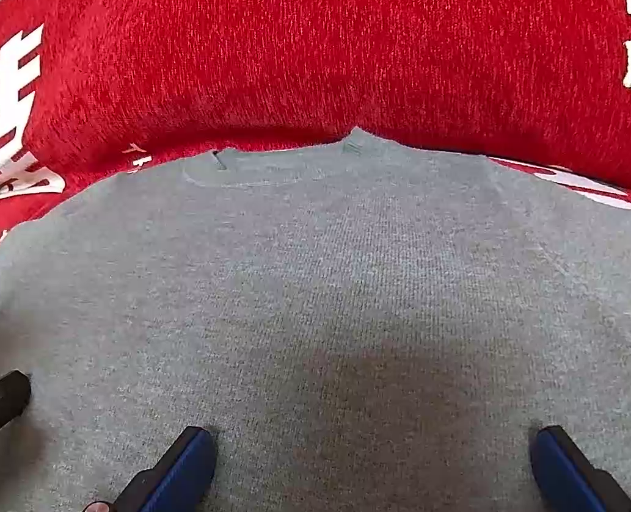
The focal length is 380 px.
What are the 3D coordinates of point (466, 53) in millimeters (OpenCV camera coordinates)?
(105, -160, 239)

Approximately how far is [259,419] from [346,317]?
2.06 inches

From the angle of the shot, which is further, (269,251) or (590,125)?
(590,125)

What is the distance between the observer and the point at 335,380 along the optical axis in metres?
0.119

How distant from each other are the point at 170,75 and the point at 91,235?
0.543 feet

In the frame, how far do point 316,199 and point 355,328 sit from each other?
0.110m

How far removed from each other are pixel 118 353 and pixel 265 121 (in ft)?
0.806

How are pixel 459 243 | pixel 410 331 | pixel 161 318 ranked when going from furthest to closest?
pixel 459 243, pixel 161 318, pixel 410 331

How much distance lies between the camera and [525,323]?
0.128m

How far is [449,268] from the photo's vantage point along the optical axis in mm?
160

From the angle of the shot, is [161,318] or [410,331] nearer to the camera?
[410,331]

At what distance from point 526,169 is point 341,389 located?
277mm

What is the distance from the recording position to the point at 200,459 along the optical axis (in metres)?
0.091

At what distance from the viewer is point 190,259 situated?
0.190 m

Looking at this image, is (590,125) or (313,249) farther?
(590,125)

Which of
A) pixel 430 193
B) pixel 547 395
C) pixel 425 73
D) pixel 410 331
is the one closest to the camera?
pixel 547 395

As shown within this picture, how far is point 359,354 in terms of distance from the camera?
0.416ft

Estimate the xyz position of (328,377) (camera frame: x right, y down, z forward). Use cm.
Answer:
(0.4, 4.0, 12.0)

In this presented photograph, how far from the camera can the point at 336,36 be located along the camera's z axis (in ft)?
0.853

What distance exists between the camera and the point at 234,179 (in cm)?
27.6

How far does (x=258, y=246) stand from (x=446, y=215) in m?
0.103

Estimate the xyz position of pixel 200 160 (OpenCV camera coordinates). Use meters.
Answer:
(-0.104, -0.088, 0.319)

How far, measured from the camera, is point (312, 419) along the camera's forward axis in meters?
0.108
